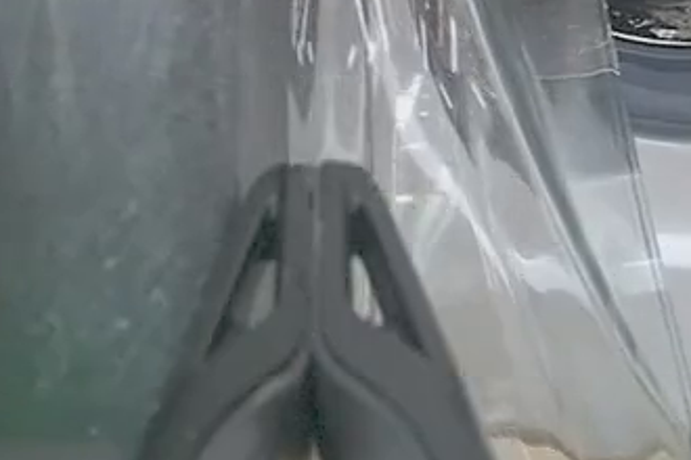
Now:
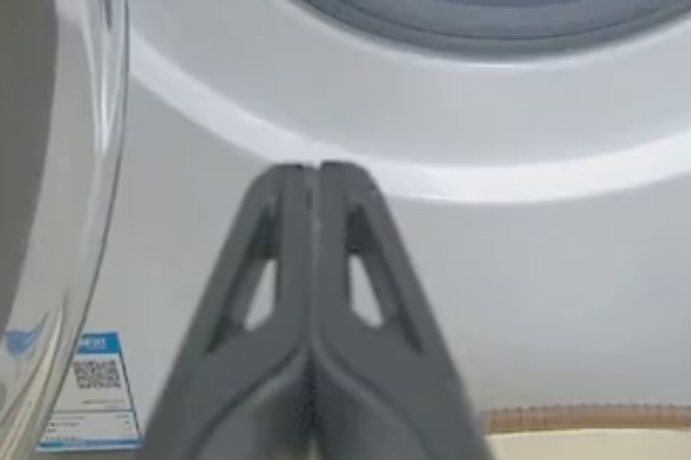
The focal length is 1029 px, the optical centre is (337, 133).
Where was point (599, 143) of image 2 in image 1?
out of view
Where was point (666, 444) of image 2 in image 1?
out of view
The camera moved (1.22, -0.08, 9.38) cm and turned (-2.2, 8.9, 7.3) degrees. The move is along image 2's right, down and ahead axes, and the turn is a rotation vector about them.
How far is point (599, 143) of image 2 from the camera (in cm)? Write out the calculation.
In image 1: out of view, so can't triangulate
Depth ≈ 53.7 cm
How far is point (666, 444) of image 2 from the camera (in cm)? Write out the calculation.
In image 1: out of view, so can't triangulate
Depth ≈ 52.9 cm
